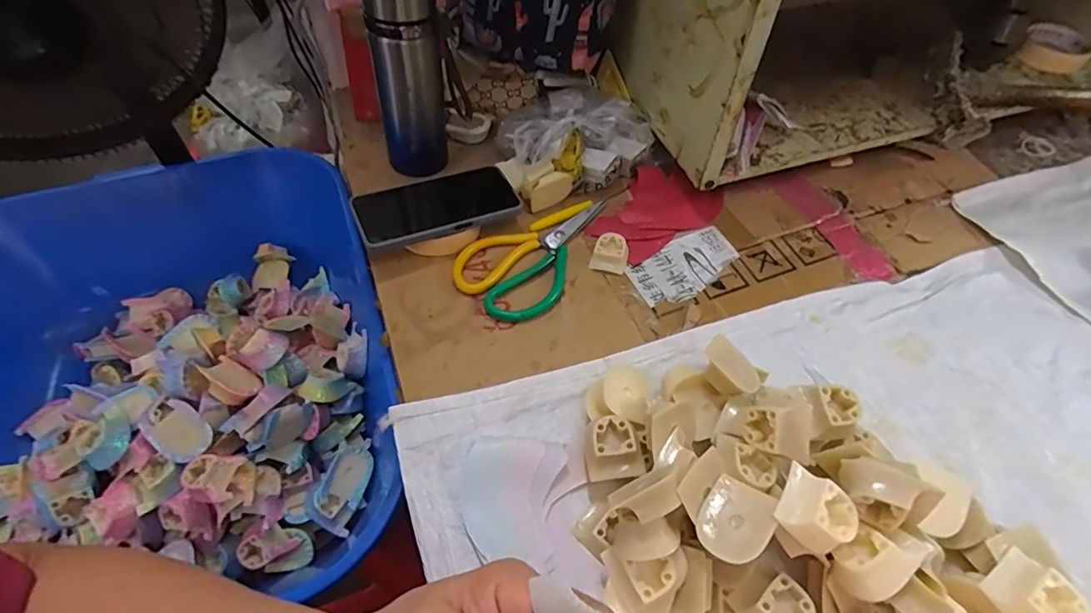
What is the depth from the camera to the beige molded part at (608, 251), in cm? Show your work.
Edge pixels: (610, 232), (610, 273)
Actual span across the line of sight: about 4.3 cm
Span in pixels = 273 - 232 = 41 px
Focal length: about 520 px
Distance from the camera = focal length * actual span / span in pixels = 520 * 4.3 / 41 = 54.5 cm
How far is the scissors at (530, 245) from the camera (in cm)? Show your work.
Edge pixels: (457, 257), (601, 210)
Actual span across the line of sight: about 15.9 cm
Span in pixels = sqrt((601 - 457)^2 + (257 - 210)^2) = 151 px
Distance from the camera = focal length * actual span / span in pixels = 520 * 15.9 / 151 = 54.8 cm
